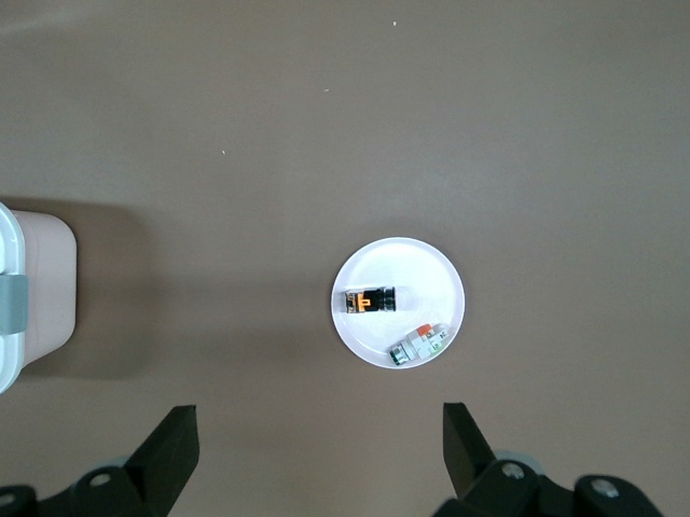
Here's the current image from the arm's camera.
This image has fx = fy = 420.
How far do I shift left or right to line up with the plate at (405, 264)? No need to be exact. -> 4 in right
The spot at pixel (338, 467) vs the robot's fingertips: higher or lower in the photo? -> lower
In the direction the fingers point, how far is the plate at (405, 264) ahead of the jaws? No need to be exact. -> 17 in
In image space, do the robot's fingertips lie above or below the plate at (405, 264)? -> below
